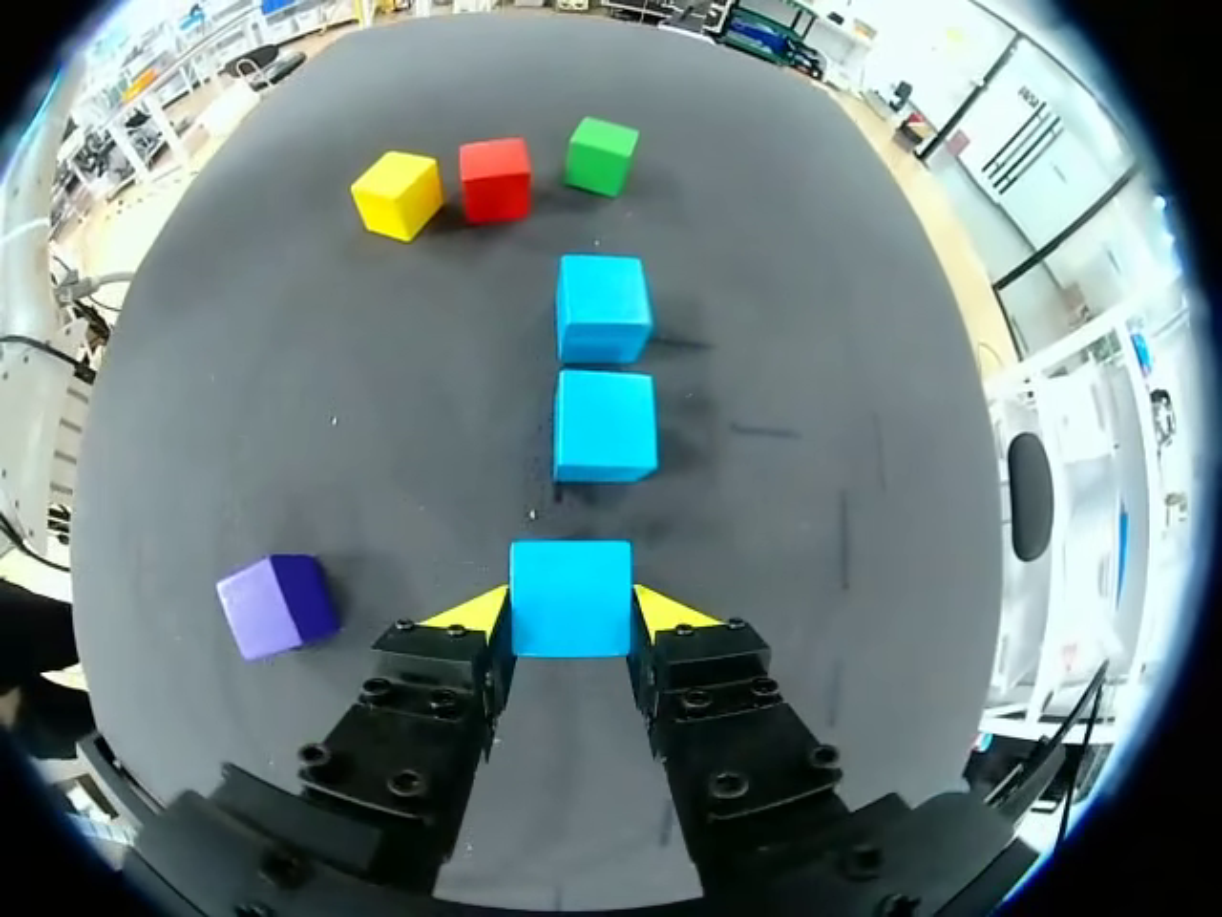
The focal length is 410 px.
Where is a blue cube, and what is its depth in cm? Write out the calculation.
Location: (569, 587)
Endpoints: (510, 599), (631, 599)
Apparent size = 631 - 510 = 121 px
True size ≈ 2.9 cm
Depth = focal length · true size / apparent size = 410 · 2.9 / 121 = 9.8 cm
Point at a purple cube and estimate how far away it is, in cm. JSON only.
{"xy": [277, 606], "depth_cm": 9.0}
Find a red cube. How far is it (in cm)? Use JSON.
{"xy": [493, 167], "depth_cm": 14.2}
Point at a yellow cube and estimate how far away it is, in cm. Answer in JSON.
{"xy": [396, 195], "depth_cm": 13.3}
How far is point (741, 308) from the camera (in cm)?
17.5
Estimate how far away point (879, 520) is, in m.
0.160
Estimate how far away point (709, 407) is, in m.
0.159
